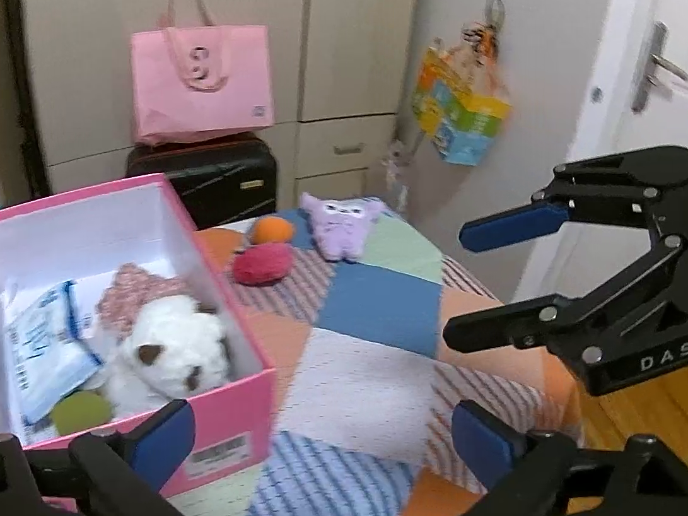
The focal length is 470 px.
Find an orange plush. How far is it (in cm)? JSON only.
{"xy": [269, 230], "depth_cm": 52.7}
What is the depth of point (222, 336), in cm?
35.3
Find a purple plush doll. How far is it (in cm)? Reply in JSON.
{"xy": [339, 224], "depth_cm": 54.2}
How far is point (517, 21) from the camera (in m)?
0.87
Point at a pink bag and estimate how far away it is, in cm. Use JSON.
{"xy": [203, 82], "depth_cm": 95.2}
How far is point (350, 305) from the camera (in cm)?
48.7
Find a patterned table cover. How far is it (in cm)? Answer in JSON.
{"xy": [371, 381], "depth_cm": 41.4}
